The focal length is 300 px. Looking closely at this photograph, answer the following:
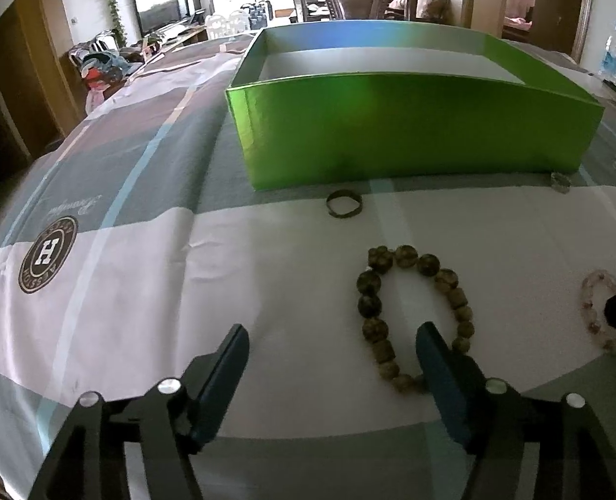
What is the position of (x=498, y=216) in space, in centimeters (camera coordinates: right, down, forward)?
(12.0, -2.2, 16.0)

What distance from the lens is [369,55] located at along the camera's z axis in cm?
28.0

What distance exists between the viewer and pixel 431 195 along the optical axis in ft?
0.579

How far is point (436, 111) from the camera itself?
0.147m

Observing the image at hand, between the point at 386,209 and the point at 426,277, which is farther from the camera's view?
the point at 386,209

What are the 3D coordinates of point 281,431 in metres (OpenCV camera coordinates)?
(-0.012, 0.073, 0.104)

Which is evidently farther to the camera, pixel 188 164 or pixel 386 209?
pixel 188 164

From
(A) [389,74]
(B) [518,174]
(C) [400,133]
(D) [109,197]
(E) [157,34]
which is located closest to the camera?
(A) [389,74]

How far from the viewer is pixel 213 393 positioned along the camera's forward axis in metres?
0.078

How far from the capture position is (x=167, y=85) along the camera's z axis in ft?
1.285

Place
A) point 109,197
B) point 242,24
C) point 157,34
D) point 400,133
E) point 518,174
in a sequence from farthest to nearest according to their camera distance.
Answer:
point 242,24
point 157,34
point 109,197
point 518,174
point 400,133

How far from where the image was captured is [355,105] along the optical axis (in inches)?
5.70

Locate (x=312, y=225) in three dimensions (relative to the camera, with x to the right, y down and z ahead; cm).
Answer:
(0.2, -1.4, 17.0)

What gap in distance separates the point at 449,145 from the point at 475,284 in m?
0.091

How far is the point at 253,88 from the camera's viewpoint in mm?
134

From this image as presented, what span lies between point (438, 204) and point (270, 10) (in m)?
5.948

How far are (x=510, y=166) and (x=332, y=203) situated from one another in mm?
139

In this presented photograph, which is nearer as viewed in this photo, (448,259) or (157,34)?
(448,259)

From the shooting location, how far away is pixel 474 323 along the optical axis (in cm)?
12.2

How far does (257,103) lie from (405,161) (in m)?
0.099

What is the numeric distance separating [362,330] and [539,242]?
12.7cm

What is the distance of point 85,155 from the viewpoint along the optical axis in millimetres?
289

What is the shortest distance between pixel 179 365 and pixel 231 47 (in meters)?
0.602
